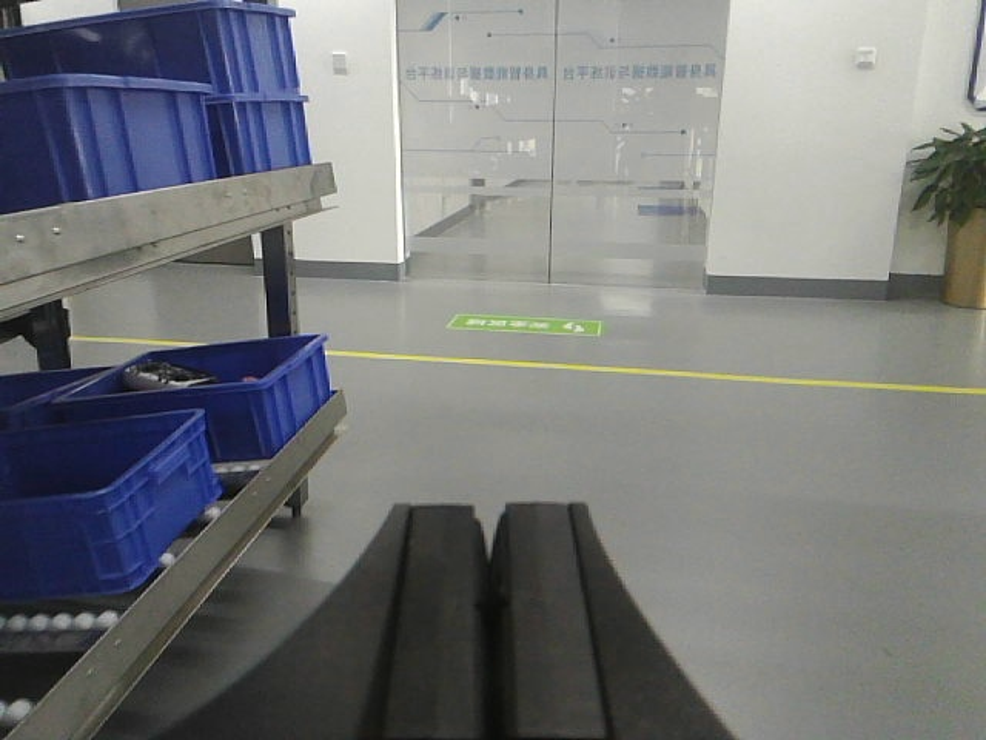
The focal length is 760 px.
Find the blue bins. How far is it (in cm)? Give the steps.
Position in the image: (216, 393)
Edge pixels: (64, 419), (331, 393)
Size in pixels = sqrt((331 - 64)^2 + (419 - 393)^2) = 268 px
Actual size ≈ 56.3 cm
Depth = focal length * actual size / size in pixels = 760 * 56.3 / 268 = 159.7 cm
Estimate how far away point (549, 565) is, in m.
0.105
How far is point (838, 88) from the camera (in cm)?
404.2
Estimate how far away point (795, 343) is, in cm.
351.0
